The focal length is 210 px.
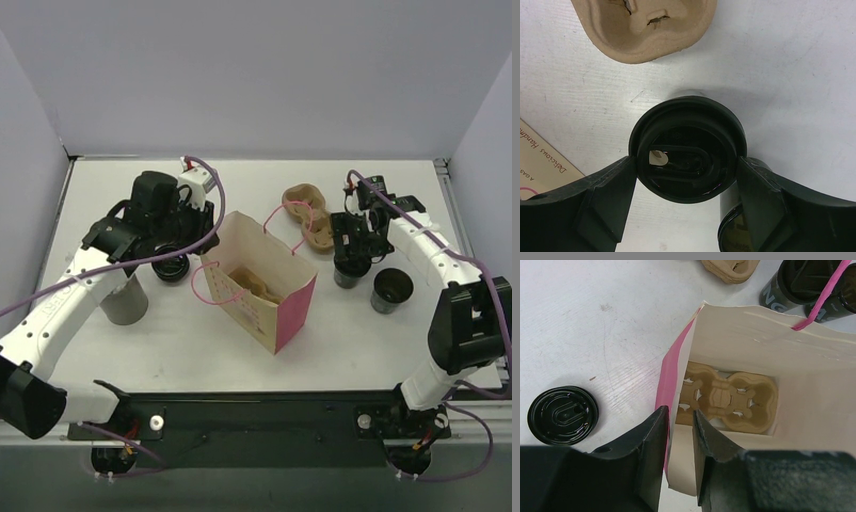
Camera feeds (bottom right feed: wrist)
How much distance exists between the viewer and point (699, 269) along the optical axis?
1.331 ft

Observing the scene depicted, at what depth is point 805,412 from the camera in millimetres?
295

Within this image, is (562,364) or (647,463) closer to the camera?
(647,463)

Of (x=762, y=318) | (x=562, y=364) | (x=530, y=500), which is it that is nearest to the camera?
(x=530, y=500)

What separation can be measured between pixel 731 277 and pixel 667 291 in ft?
0.395

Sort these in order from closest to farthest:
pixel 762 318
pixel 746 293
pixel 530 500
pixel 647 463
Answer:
pixel 530 500, pixel 647 463, pixel 762 318, pixel 746 293

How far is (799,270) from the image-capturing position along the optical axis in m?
0.311

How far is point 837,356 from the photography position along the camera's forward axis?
199mm

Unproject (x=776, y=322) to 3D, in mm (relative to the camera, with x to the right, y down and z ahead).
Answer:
(63, -47, 145)

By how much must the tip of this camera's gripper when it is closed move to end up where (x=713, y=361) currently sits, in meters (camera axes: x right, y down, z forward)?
(0.045, -0.058, 0.169)

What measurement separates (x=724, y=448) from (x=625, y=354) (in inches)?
13.05

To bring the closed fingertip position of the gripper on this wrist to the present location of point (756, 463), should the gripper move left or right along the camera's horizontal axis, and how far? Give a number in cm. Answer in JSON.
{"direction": "right", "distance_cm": 1.6}

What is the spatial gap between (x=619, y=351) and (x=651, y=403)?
0.111 metres

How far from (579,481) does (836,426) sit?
289 mm

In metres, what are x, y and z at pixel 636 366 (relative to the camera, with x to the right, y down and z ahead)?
(-0.092, -0.040, 0.376)

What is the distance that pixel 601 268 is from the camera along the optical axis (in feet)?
1.208

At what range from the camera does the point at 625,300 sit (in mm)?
375

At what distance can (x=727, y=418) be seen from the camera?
1.200 feet

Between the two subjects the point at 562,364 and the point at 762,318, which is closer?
the point at 762,318

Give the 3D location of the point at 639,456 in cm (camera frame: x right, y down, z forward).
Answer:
(-1.6, 2.3, 6.8)

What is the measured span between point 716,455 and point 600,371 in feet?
1.119

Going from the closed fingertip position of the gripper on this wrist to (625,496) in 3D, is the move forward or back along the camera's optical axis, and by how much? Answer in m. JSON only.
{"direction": "back", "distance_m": 0.089}

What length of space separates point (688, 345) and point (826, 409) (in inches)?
8.98

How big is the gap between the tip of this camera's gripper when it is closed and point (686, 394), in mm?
230

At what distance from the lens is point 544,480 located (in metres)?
0.030

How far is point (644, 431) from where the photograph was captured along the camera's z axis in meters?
0.096

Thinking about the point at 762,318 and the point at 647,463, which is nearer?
the point at 647,463
